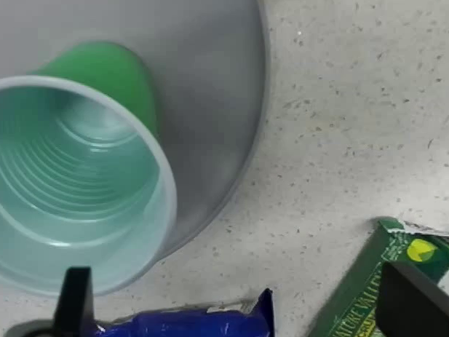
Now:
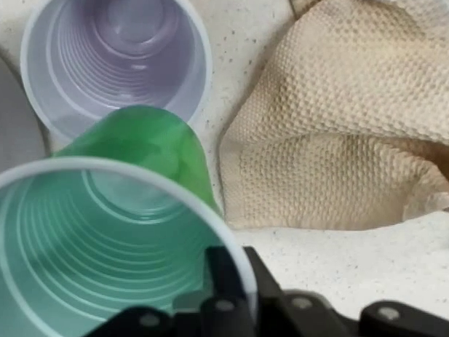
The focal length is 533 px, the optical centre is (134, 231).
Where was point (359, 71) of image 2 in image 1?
out of view
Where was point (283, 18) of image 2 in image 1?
out of view
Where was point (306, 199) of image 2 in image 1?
out of view
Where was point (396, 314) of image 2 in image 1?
on the gripper
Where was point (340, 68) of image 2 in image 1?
out of view
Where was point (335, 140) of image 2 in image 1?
out of view
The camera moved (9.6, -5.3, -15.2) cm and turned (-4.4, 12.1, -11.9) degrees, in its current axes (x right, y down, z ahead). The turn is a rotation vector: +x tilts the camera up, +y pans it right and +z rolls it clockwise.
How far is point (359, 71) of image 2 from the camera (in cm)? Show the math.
Same point in image 1: out of view, so can't triangulate
Depth ≈ 33.0 cm
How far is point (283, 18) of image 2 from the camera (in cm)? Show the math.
Same point in image 1: out of view, so can't triangulate
Depth ≈ 35.1 cm
